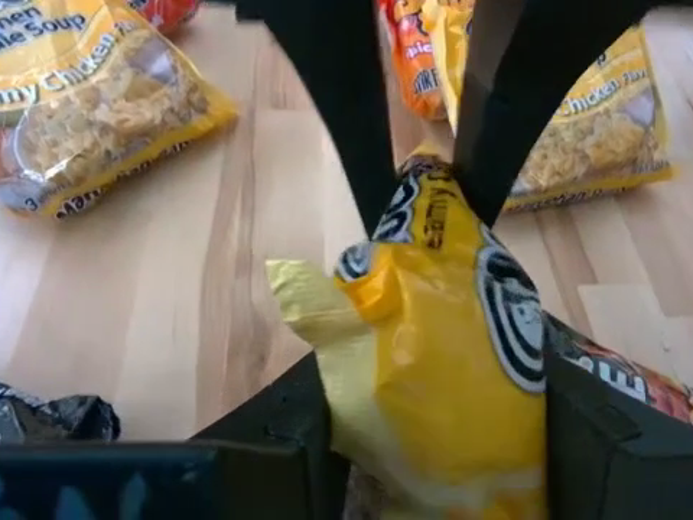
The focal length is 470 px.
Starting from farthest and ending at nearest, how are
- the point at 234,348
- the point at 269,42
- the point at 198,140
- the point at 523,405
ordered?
the point at 269,42 > the point at 198,140 > the point at 234,348 > the point at 523,405

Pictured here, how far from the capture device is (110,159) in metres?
0.231

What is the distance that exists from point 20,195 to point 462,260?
20.9 centimetres

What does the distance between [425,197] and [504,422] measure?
0.045m

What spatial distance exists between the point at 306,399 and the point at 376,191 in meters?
0.052

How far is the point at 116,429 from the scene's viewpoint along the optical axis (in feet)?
0.565

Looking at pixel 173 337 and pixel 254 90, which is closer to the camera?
pixel 173 337

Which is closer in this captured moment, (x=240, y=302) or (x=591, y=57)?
(x=591, y=57)

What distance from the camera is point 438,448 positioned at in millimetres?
70

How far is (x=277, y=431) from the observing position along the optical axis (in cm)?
6.1

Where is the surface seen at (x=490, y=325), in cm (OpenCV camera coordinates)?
(2.4, 1.1, 7.6)

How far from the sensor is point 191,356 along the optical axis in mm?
209

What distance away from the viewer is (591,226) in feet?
0.843

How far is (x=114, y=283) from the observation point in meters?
0.226

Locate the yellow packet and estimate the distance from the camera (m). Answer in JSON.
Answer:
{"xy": [422, 367], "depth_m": 0.070}

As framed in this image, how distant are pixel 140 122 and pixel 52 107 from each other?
0.119 ft

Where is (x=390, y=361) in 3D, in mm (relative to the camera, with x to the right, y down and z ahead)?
(7, 16, 71)

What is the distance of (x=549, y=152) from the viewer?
0.237m
